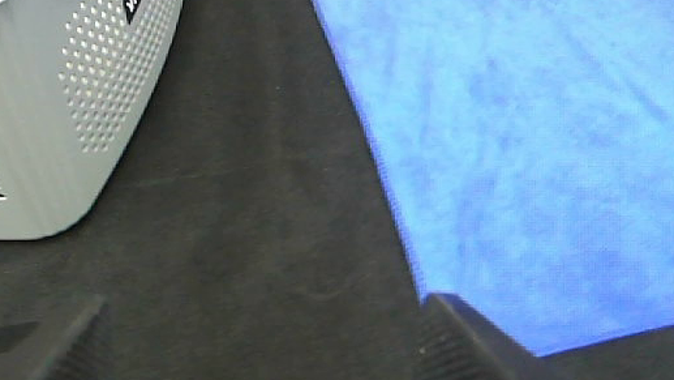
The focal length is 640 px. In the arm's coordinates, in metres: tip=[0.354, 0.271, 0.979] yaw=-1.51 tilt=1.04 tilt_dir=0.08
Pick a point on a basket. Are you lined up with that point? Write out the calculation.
Basket: at (18, 82)
Going straight down, the gripper lands: below the image
Offset right in the image ≈ -0.129 m
Offset up in the image ≈ 0.200 m
Image right, in the arm's axes = (cos(yaw), sin(yaw)) = (cos(-1.51), sin(-1.51)) = (0.061, -0.998)
Image up, in the arm's axes = (-sin(yaw), cos(yaw)) = (0.998, 0.061)
Move = offset right × image right + offset up × image up = -0.129 × (0.061, -0.998) + 0.200 × (0.998, 0.061) = (0.192, 0.141) m
New position = tip + move = (0.354, 0.271) + (0.192, 0.141) = (0.546, 0.412) m
Length of the move = √(0.192² + 0.141²) = 0.238 m
Lined up (within 0.02 m)? 0.238 ≥ 0.02, so no
